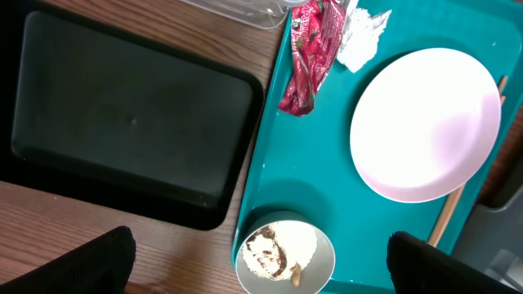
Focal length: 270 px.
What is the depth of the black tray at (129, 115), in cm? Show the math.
Physical size ≈ 19.4 cm
Edges: (95, 202), (136, 35)
Size in the image = sqrt((136 - 95)^2 + (202 - 35)^2) = 172 px
Distance from the camera = focal length * physical size / size in the image = 270 * 19.4 / 172 = 30.5 cm
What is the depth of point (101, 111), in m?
0.301
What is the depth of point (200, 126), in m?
0.314
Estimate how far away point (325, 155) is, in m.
0.335
